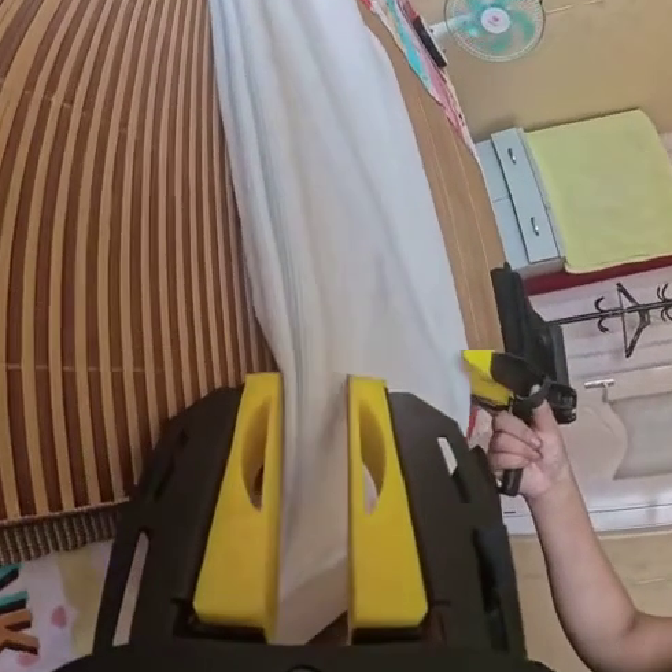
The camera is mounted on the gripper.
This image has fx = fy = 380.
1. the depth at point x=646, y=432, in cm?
about 271 centimetres
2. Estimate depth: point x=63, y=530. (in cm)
about 12 centimetres
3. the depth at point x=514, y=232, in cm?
about 292 centimetres
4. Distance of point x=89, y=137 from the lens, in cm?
about 17 centimetres
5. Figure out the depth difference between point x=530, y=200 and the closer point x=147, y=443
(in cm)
about 269 centimetres
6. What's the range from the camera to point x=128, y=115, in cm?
about 19 centimetres
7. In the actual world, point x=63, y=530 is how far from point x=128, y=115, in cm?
about 22 centimetres
